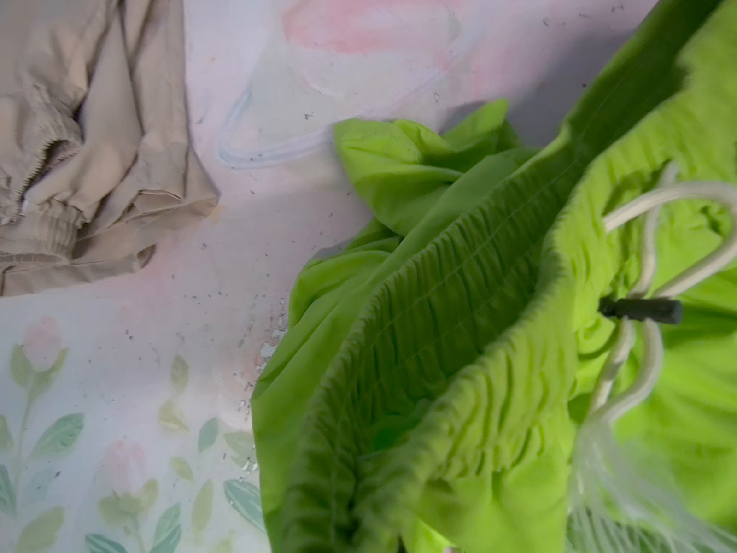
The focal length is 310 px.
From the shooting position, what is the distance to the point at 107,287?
0.261m

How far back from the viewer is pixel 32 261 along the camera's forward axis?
253 mm

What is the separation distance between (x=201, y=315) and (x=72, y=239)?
0.396ft

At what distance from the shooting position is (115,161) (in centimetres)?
25.4

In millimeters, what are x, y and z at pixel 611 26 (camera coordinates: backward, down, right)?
(-282, -190, 198)

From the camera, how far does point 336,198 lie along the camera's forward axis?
26.5cm

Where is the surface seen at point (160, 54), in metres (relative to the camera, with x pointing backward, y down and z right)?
(-0.299, -0.197, -0.199)

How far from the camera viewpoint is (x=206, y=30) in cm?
30.1

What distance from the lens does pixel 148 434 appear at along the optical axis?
0.237 meters

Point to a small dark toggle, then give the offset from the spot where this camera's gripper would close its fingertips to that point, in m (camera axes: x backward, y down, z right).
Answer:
(639, 308), offset (-0.025, -0.047, 0.102)

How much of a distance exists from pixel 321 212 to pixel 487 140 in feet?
0.453

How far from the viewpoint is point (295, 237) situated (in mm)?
260

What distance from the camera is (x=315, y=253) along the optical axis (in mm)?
257

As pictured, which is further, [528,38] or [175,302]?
[528,38]

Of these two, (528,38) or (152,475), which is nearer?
(152,475)

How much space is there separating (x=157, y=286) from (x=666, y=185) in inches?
12.67

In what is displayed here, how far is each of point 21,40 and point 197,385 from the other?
0.315 meters

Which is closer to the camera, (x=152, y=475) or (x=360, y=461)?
(x=360, y=461)
